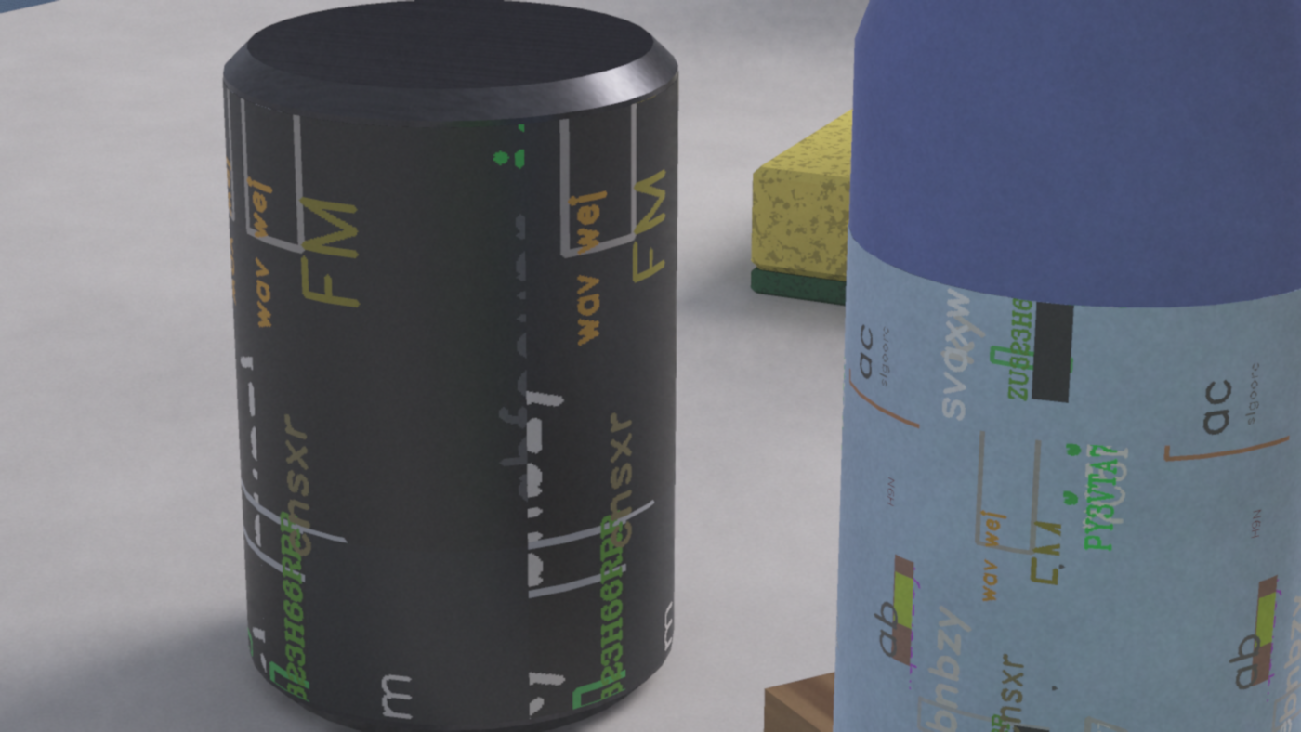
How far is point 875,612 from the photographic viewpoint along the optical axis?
1.114ft

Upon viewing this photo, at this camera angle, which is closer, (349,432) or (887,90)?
(887,90)

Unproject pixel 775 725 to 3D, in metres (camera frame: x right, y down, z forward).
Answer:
(0.018, 0.053, 0.415)

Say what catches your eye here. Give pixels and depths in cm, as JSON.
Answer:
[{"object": "can", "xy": [455, 359], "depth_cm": 43.6}]

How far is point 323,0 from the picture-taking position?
1015 mm

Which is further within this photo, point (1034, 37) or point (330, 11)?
point (330, 11)

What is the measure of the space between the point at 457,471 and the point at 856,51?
0.443 ft

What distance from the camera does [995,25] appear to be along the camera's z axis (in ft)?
1.01

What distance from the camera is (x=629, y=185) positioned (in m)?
0.44

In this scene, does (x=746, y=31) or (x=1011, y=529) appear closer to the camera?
(x=1011, y=529)

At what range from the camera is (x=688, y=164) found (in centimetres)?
80.4

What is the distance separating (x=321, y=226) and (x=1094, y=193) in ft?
0.53

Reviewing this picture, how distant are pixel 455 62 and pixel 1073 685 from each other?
16.5 centimetres

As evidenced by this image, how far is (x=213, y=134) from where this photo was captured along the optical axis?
83.4cm

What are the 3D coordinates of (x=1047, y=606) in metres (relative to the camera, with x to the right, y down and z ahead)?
(0.046, 0.028, 0.323)

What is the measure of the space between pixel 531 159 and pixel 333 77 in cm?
3.4

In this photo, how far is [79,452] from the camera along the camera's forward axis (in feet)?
1.92

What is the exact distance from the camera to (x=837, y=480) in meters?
0.57
